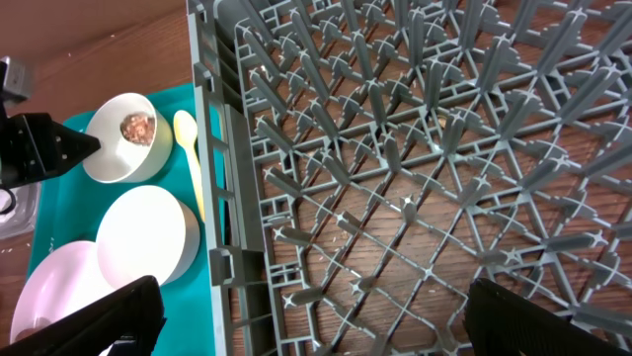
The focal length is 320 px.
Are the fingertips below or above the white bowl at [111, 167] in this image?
Below.
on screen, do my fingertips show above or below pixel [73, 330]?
Above.
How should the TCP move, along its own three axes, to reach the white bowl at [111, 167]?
26.9 cm to the left, 9.3 cm down, 31.4 cm forward.
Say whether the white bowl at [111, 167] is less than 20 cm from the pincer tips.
No.
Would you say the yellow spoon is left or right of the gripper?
Left.
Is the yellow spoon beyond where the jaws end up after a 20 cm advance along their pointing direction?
Yes.
